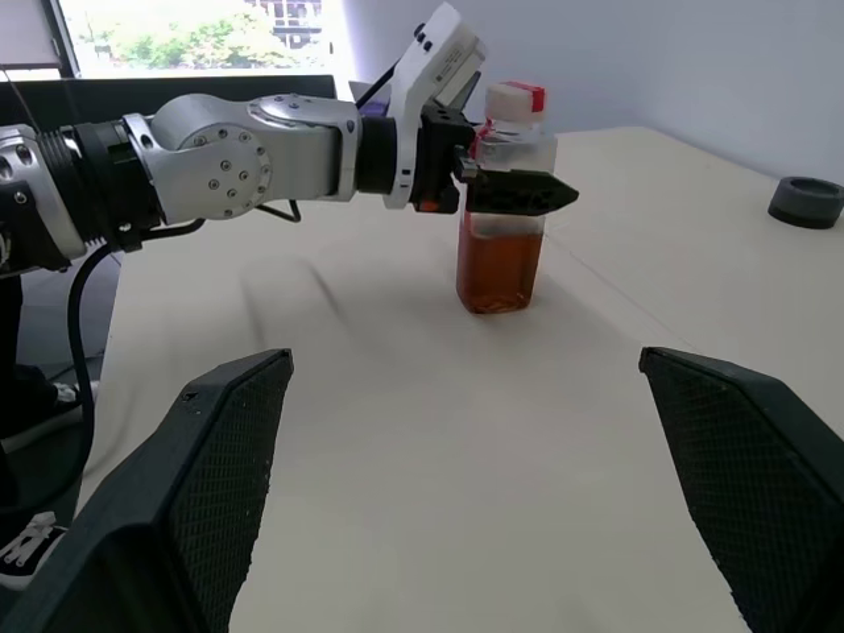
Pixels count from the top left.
Prompt: narrower than 40 mm, the white cap at (514, 102)?
Response: yes

Prompt: distance camera the bottle at (499, 247)
(Unit: millimeters)
Response: roughly 372 mm

Prompt: Now find how far the white cap at (514, 102) is from the bottle at (499, 247). (Unit: millimeters)
Response: roughly 98 mm

Prompt: Okay, and how long is the white cap at (514, 102)? (Unit: millimeters)
Response: roughly 36 mm

